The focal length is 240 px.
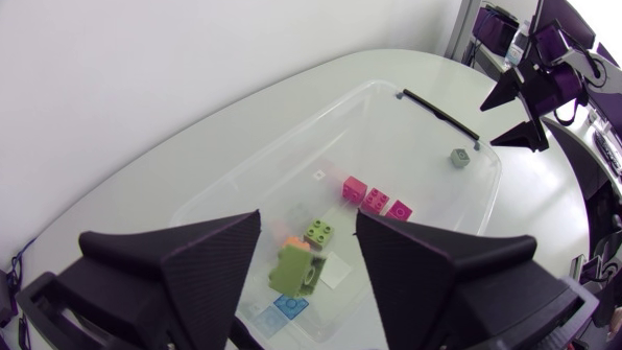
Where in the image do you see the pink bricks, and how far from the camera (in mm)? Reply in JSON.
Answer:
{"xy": [376, 200], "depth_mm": 346}

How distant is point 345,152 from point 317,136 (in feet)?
0.249

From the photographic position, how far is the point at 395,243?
0.232 feet

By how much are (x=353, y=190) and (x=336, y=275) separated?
4.92 inches

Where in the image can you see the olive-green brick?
(294, 269)

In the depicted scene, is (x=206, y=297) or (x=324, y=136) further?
(x=324, y=136)

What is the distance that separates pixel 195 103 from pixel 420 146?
43.5 centimetres

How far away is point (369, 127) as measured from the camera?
30.7 cm

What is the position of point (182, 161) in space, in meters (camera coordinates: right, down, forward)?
(-0.245, -0.022, 0.403)

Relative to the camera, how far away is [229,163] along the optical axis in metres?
0.405

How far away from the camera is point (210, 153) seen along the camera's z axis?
417 millimetres

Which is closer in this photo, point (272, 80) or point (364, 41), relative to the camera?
point (272, 80)

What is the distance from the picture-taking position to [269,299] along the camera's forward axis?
0.281 meters

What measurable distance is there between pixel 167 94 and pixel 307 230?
364 mm

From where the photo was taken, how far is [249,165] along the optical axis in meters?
0.187

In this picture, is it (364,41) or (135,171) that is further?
(364,41)

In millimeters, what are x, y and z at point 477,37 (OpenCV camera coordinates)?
(954, -750, 920)

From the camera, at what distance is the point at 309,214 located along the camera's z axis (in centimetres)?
32.2

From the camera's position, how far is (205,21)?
33.2 centimetres
